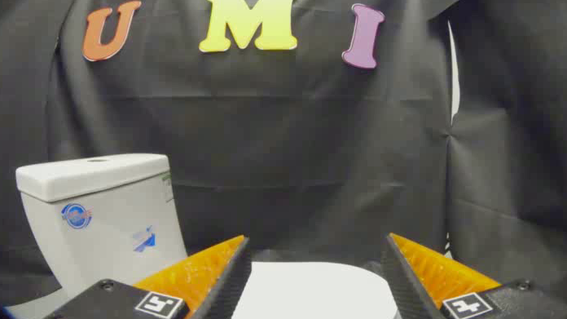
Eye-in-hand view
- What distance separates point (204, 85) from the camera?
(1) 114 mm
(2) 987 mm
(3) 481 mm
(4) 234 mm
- (2)
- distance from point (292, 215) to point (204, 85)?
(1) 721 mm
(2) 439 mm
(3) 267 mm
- (1)
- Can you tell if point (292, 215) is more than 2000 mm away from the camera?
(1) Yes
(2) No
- (2)
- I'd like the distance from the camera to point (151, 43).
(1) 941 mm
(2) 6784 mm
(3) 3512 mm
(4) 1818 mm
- (1)
